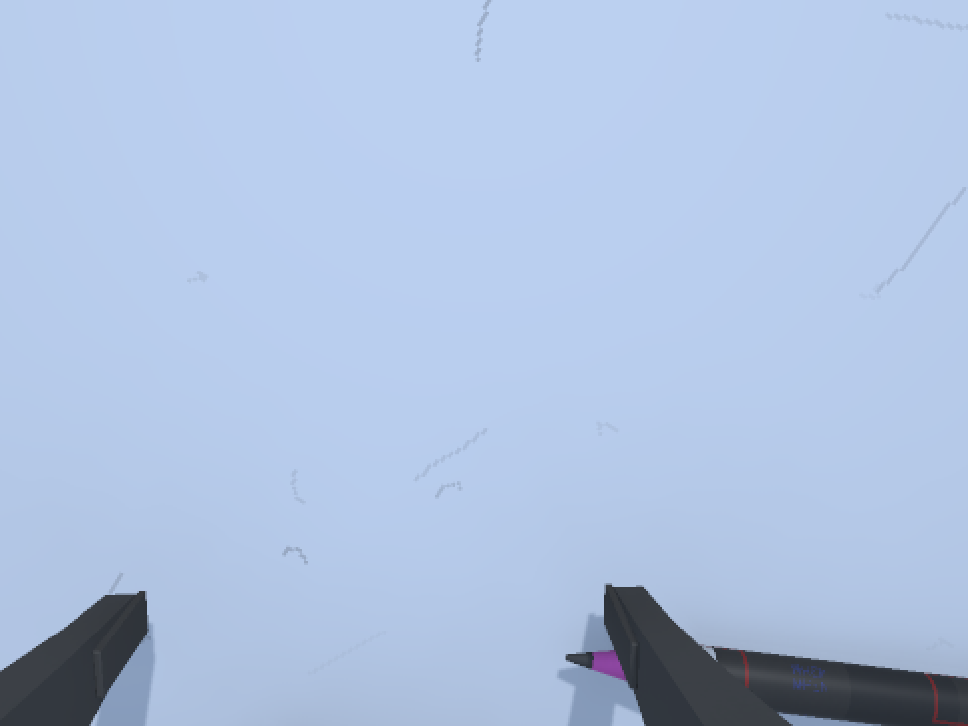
The distance from the camera to the pen comes out to 0.153 m.
Measured along the approach axis, the fingertips are short of the surface at (273, 80) by 0.006 m.
For the TCP to aim directly at the pen, the required in-plane correction is 0.081 m right and 0.015 m down.
To center on the surface at (273, 80), the arm must translate left.
In the gripper frame, the vertical correction needed to align with the surface at (273, 80) is 0.079 m up.
